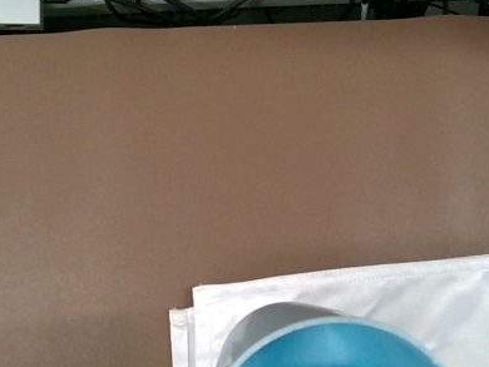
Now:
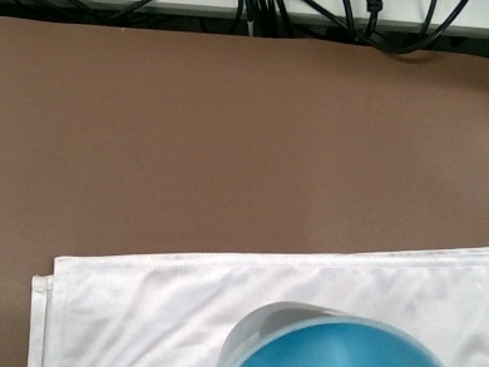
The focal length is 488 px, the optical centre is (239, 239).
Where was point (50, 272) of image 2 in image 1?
[189, 304]
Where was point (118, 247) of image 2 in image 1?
[258, 269]
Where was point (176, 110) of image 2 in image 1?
[302, 111]
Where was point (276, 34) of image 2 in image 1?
[392, 15]
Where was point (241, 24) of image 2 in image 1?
[354, 8]
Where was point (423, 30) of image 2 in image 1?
out of view
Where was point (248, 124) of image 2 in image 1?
[383, 118]
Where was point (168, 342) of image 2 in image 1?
out of view
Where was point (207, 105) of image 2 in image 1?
[336, 102]
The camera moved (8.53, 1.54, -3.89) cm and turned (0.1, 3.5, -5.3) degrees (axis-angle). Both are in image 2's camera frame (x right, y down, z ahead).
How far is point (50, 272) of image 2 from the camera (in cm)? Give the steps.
Match in image 1: (189, 304)
Lens distortion: small
Corrected for the turn = (189, 304) rotated by (-0.1, -3.5, 5.3) degrees = (153, 299)
Shift in x = 153 − 50 = 103 px
Pixels from centre = 153 − 239 = -86 px
Depth = (focal length × move right − pixels from centre × move ahead) ÷ shift = (488 × 8.53 − (-86) × (-3.89)) ÷ 103 = (4162.64 − 334.54) ÷ 103 = 3828.1 ÷ 103 = 37.2 cm
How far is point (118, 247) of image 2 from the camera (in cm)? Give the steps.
Match in image 1: (258, 269)
Lens distortion: small
Corrected for the turn = (258, 269) rotated by (-0.1, -3.5, 5.3) degrees = (225, 270)
Shift in x = 225 − 118 = 107 px
Pixels from centre = 225 − 239 = -14 px
Depth = (focal length × move right − pixels from centre × move ahead) ÷ shift = (488 × 8.53 − (-14) × (-3.89)) ÷ 107 = (4162.64 − 54.46) ÷ 107 = 4108.18 ÷ 107 = 38.4 cm
